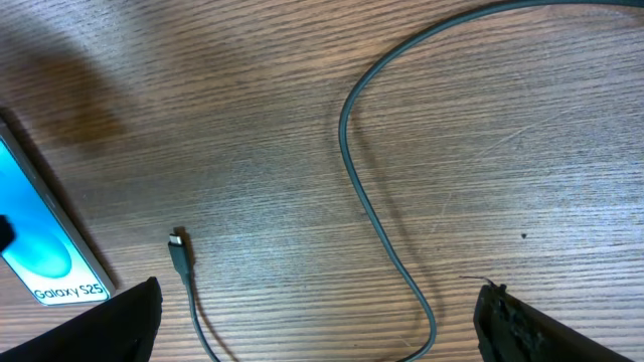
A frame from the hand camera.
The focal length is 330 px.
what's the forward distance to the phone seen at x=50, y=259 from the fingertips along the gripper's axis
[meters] 0.110
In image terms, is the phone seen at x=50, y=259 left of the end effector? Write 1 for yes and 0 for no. 1
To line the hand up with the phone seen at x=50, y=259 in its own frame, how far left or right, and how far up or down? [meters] left: 0.188, down: 0.074
